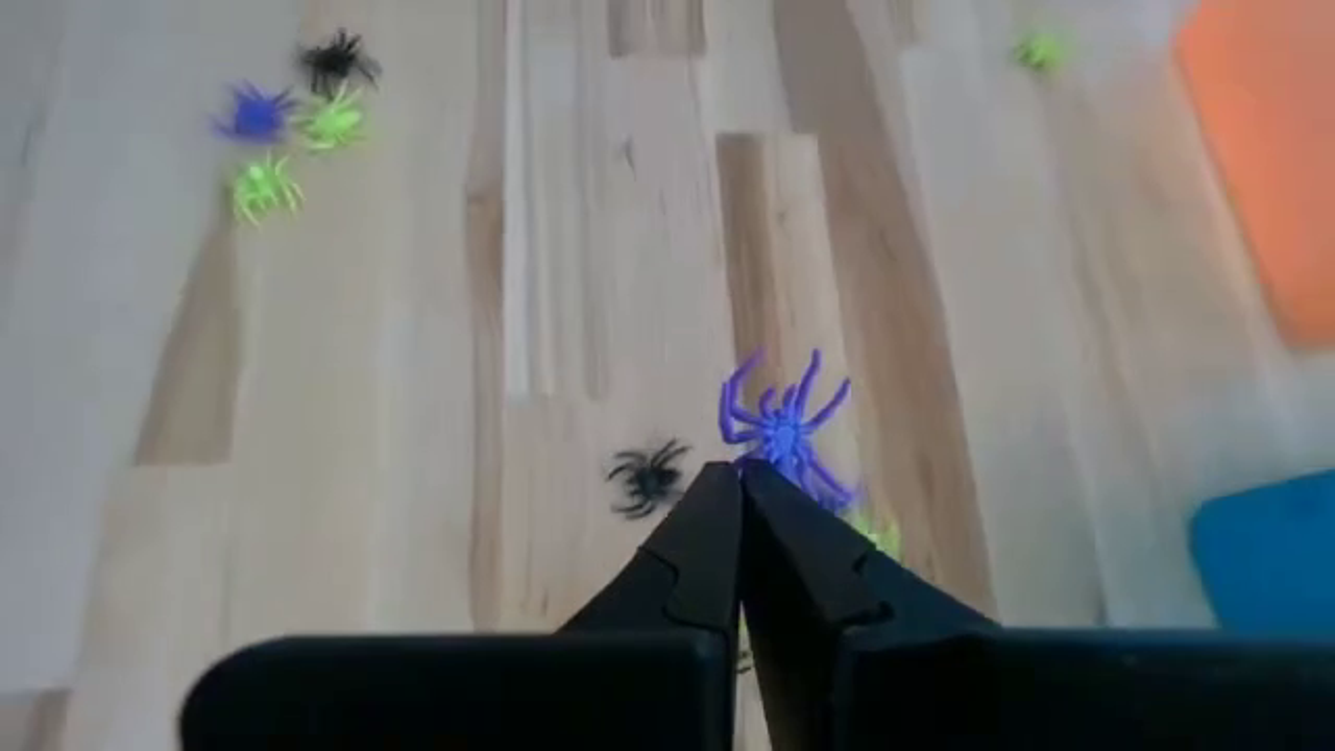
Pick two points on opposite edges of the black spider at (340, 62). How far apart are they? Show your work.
Actual span ~ 2.3 cm
Endpoints: (310, 73), (363, 55)
Span in the image = sqrt((363 - 310)**2 + (73 - 55)**2) = 56 px
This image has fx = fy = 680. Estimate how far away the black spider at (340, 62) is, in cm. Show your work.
Distance = focal length * actual span / span in the image = 680 * 2.3 / 56 = 27.9 cm
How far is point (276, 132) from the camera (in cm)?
27.2
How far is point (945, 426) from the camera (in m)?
0.263
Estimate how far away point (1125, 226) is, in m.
0.297
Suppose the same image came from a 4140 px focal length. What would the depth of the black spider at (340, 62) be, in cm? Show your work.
Distance = focal length * actual span / span in the image = 4140 * 2.3 / 56 = 170.0 cm
